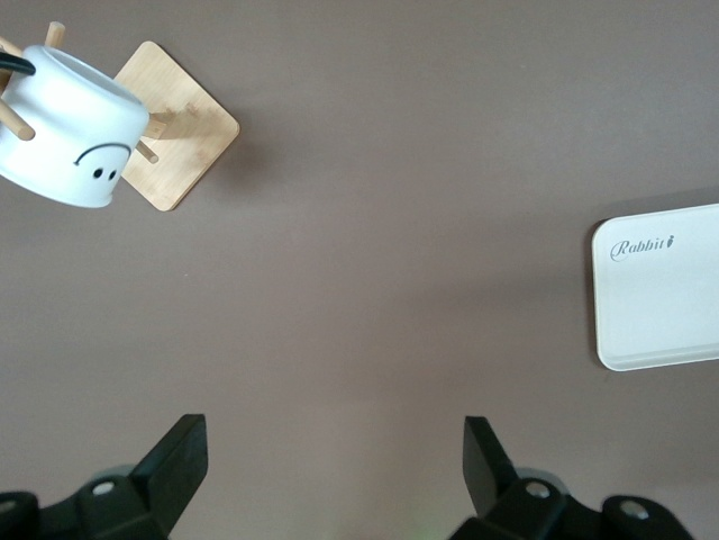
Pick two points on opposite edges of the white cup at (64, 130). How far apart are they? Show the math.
Actual size ≈ 9.9 cm
Edges: (35, 191), (94, 68)
Size in the image = √((94 - 35)² + (191 - 68)²) = 136 px
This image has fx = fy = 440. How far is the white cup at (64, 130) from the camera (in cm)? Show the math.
Distance from the camera = focal length × actual size / size in the image = 440 × 9.9 / 136 = 32.0 cm
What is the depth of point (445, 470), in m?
0.660
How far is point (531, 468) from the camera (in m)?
0.656
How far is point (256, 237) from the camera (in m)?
0.603
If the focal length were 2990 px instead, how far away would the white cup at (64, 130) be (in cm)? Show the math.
Distance from the camera = focal length × actual size / size in the image = 2990 × 9.9 / 136 = 217.7 cm
